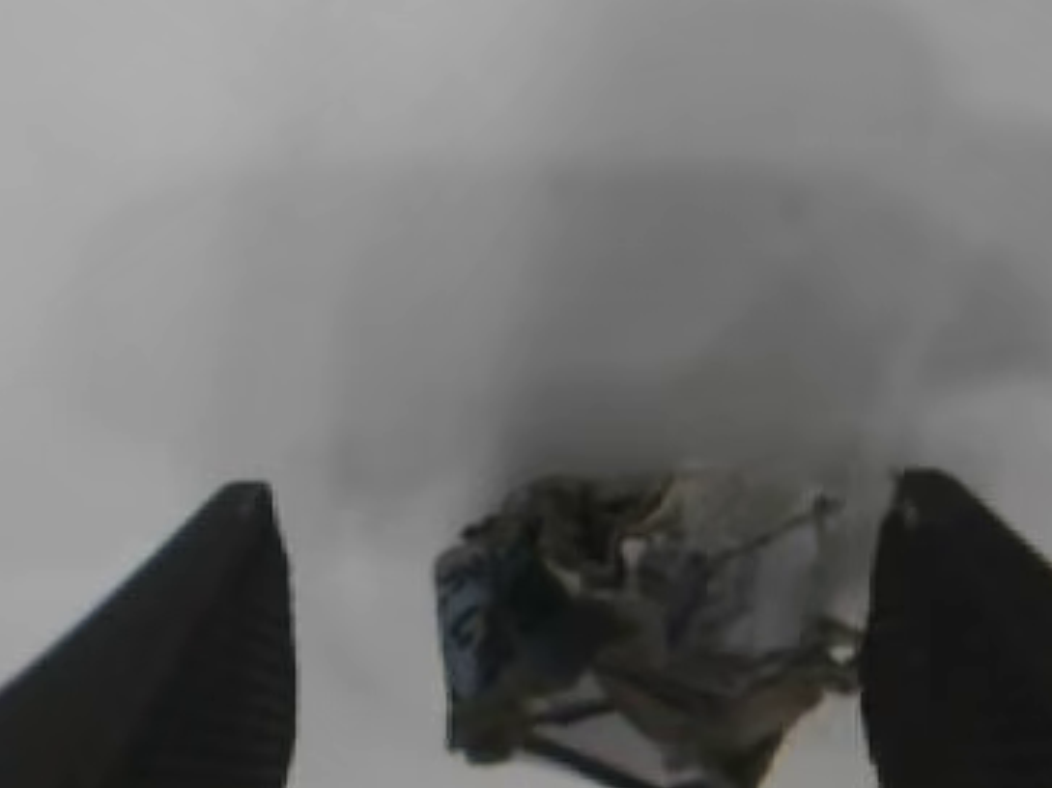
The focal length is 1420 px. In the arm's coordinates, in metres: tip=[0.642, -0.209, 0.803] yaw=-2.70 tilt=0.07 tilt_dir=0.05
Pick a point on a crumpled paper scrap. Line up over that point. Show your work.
Crumpled paper scrap: at (639, 638)
Spot straight below the gripper: (570, 520)
Error right in the image ≈ 0.005 m
Error up in the image ≈ -0.005 m
Image right, in the arm's axes = (cos(yaw), sin(yaw)) = (cos(-2.70), sin(-2.70)) = (-0.904, -0.427)
Image up, in the arm's axes = (-sin(yaw), cos(yaw)) = (0.427, -0.904)
Move = error right × image right + error up × image up = 0.005 × (-0.904, -0.427) + (-0.005) × (0.427, -0.904) = (-0.007, 0.002) m
Goal = tip + move = (0.642, -0.209) + (-0.007, 0.002) = (0.635, -0.207) m
Length of the move = √((-0.007)² + 0.002²) = 0.007 m
Lined up already (within 0.02 m)? 0.007 < 0.02, so yes
